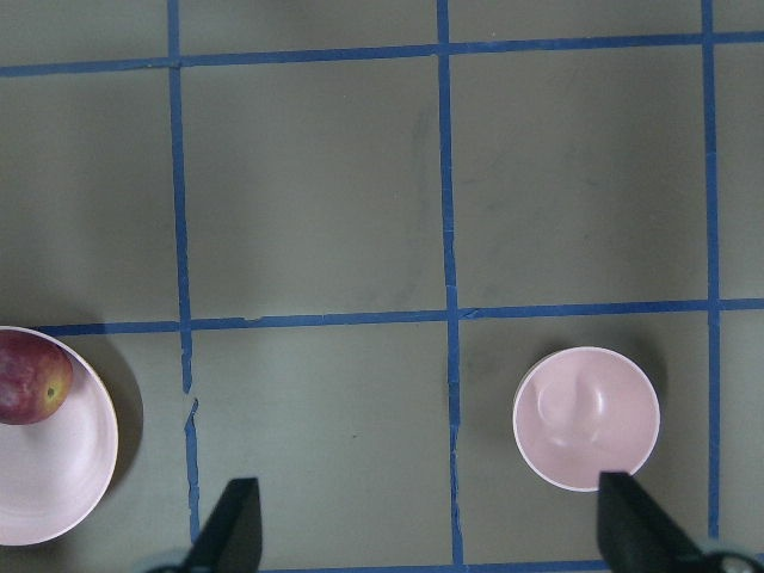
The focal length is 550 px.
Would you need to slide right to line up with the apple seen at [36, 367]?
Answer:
no
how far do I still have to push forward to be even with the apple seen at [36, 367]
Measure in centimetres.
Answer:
Along the tool axis, the apple seen at [36, 367] sits beyond the tool tip by 28.1 cm.
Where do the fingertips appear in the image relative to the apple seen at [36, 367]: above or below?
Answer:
The fingertips appear below the apple seen at [36, 367] in the image.
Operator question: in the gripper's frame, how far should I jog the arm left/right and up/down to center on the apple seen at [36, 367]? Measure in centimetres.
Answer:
The alignment correction needed for the apple seen at [36, 367] in the gripper's own frame is 29.6 cm to the left and 3.6 cm down.
